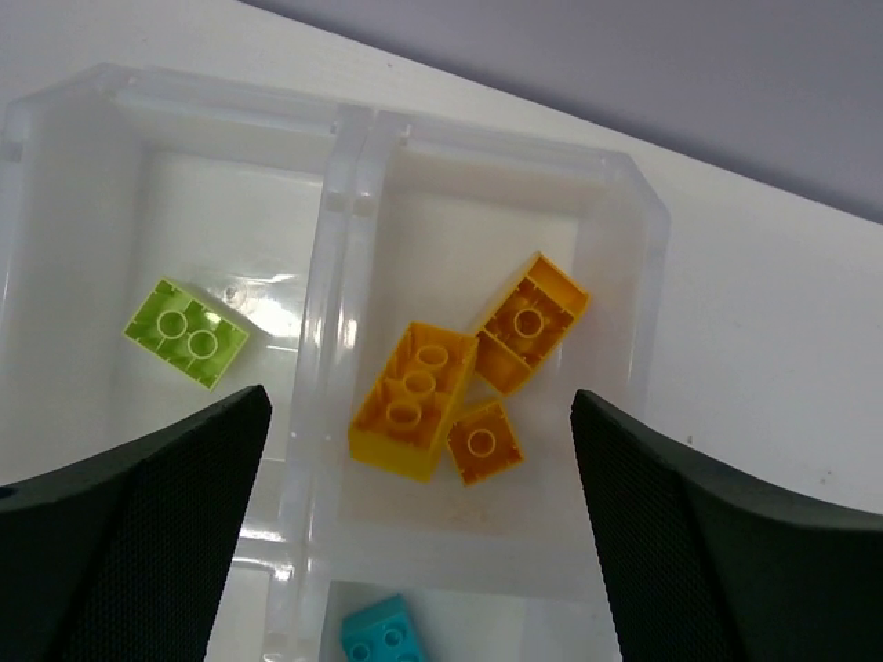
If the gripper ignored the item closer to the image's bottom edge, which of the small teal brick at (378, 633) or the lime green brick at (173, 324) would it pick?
the lime green brick
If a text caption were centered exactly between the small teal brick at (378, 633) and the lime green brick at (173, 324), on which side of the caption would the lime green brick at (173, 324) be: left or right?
left
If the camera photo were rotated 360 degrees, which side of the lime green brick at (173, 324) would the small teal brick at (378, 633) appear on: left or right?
right
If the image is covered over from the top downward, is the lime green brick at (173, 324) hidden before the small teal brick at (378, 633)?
yes
